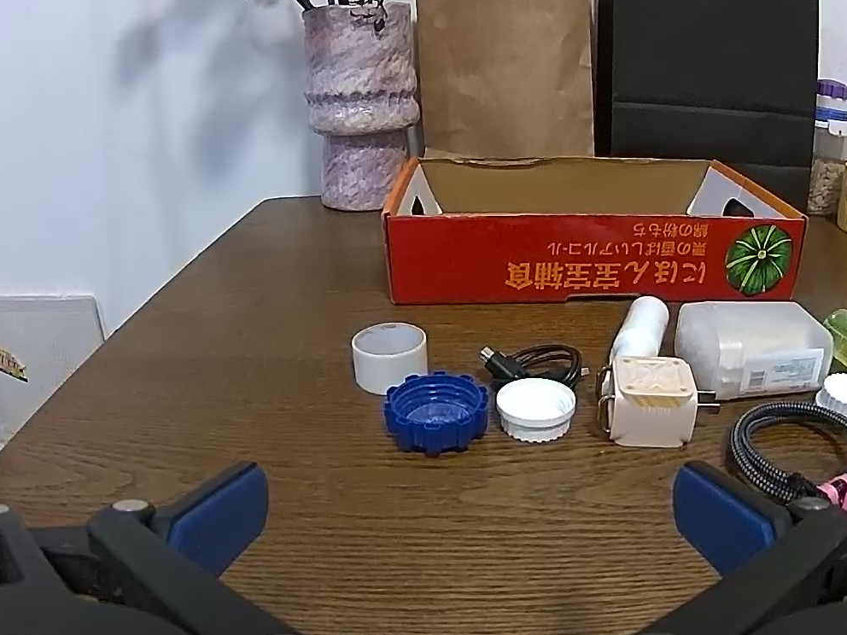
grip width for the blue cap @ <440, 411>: 5.2 centimetres.
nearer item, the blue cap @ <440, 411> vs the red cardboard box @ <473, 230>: The blue cap.
